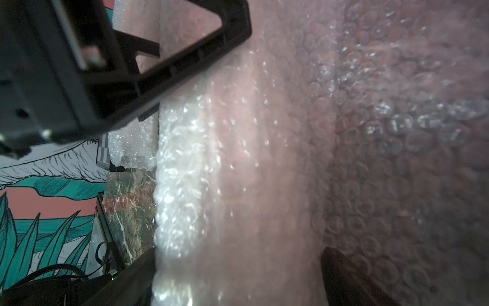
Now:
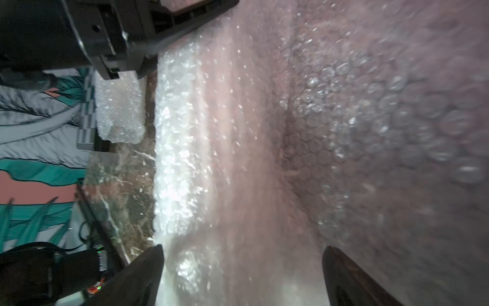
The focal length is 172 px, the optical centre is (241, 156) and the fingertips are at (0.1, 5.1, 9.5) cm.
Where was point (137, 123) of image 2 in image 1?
[148, 153]
